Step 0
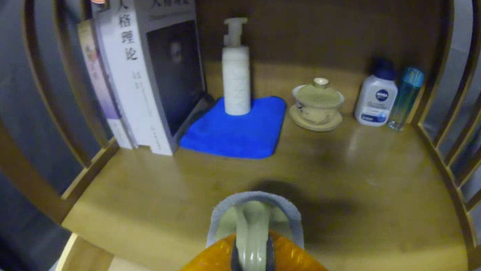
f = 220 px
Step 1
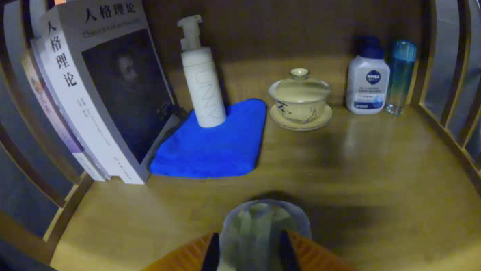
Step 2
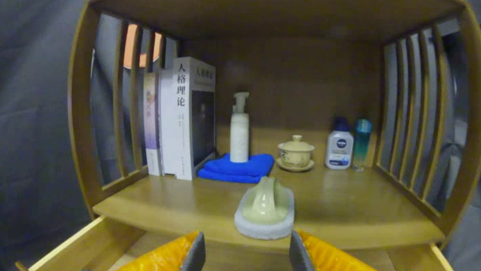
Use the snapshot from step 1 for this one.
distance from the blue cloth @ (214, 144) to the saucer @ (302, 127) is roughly 11.4 centimeters
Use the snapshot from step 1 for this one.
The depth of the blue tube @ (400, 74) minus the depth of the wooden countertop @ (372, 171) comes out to 3.5 centimeters.
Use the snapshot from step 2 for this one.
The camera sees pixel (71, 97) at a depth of 24.1 centimeters.
